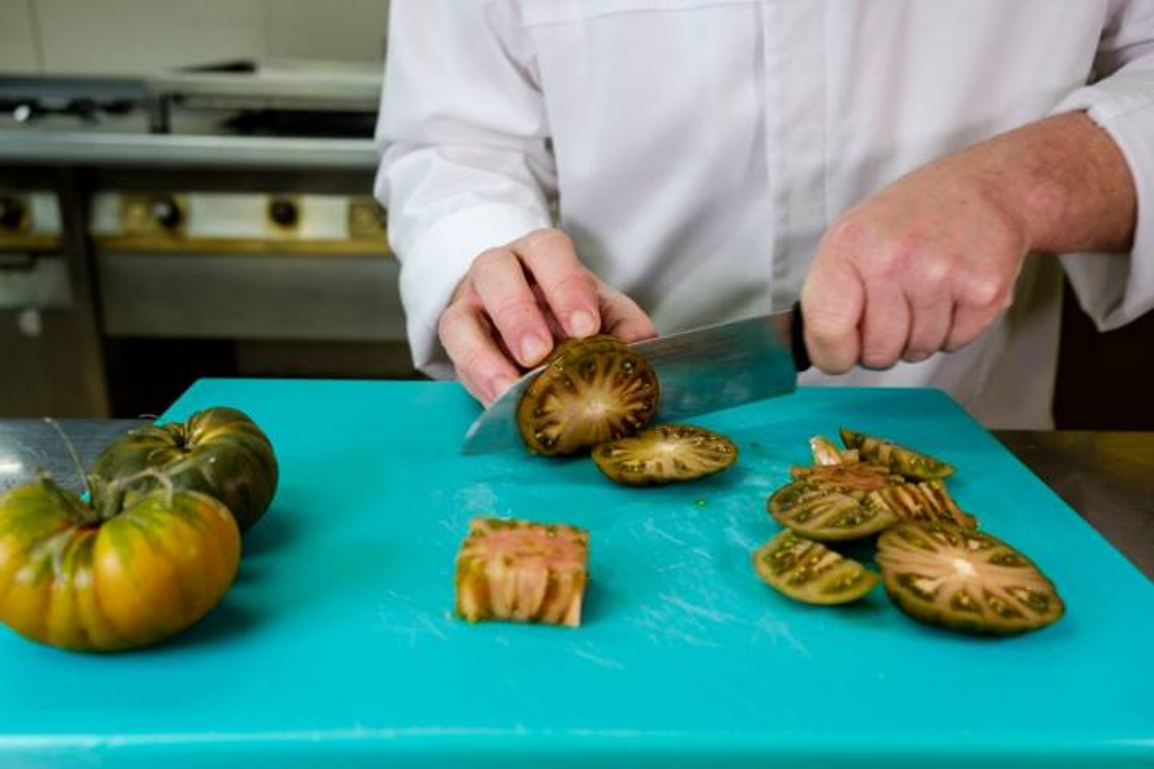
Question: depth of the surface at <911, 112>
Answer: 0.962 m

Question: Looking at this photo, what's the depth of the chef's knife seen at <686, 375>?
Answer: 0.867 m

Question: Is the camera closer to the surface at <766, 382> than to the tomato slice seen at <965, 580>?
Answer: Nope

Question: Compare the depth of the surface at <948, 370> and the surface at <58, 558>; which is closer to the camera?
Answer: The surface at <58, 558>

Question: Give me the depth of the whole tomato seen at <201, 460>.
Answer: 0.716 m

